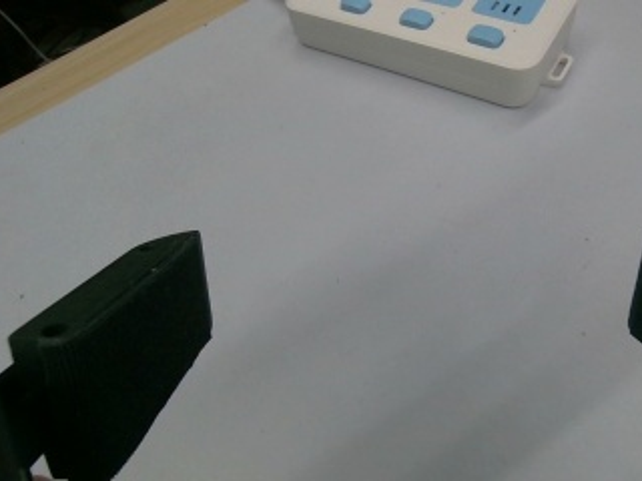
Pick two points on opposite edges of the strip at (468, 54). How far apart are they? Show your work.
Real size ~ 14.6 cm
Endpoints: (330, 54), (568, 54)
Size in pixels = 568 - 330 = 238 px
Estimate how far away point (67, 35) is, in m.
1.361
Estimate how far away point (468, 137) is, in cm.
23.8
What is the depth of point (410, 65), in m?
0.254
